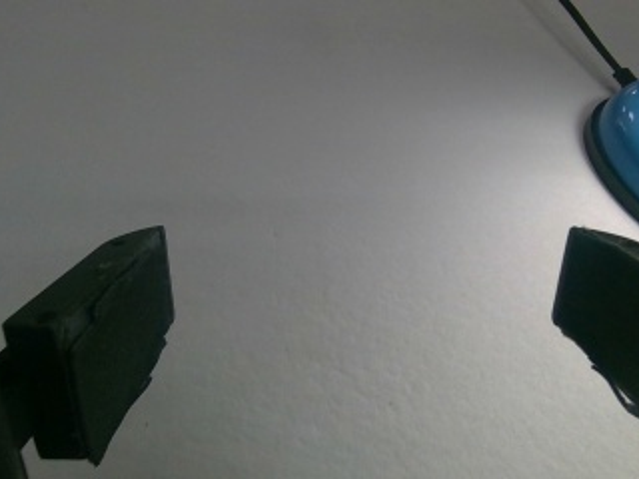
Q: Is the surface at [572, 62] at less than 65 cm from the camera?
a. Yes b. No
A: a
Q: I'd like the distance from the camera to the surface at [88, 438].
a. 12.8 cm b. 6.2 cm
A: b
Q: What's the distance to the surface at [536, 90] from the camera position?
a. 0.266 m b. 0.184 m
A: a
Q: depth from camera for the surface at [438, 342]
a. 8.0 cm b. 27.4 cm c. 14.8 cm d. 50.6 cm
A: c
